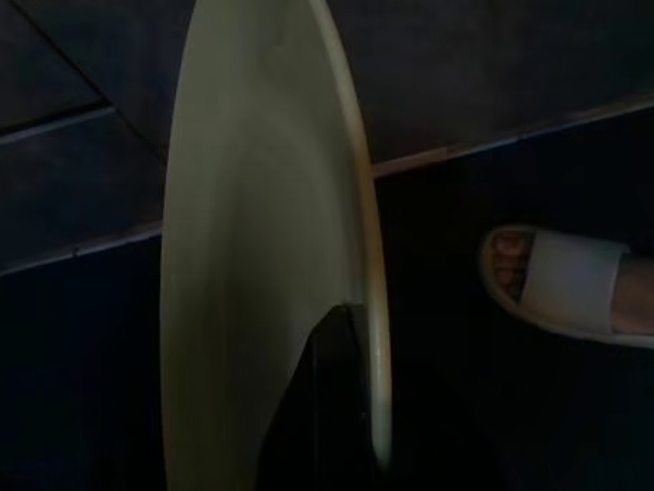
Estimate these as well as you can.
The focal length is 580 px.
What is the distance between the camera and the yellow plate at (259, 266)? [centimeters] 17.4cm
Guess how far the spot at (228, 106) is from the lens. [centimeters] 17.0cm
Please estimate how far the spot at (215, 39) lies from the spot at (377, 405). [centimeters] 11.7cm
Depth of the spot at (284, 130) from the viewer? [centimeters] 14.3cm
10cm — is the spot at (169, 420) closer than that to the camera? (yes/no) No
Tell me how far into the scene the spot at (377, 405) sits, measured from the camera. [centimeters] 7.1cm
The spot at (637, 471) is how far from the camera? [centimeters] 57.3cm
